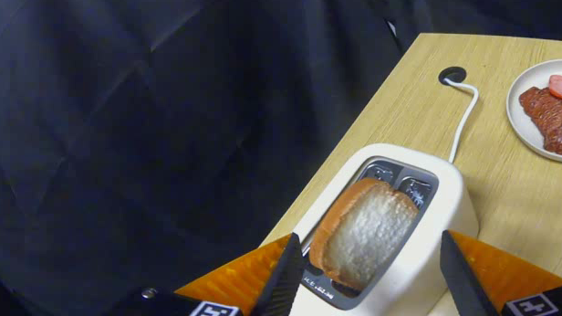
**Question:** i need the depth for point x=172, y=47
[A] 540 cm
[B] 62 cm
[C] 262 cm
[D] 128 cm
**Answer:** [B]

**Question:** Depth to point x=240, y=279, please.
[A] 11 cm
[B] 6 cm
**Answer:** [A]

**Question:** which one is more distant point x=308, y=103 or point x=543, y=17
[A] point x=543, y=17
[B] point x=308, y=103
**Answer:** [B]

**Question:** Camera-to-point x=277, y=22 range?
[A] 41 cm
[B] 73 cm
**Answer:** [B]

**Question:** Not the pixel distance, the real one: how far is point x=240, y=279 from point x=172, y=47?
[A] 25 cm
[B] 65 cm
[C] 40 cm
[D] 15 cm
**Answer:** [B]

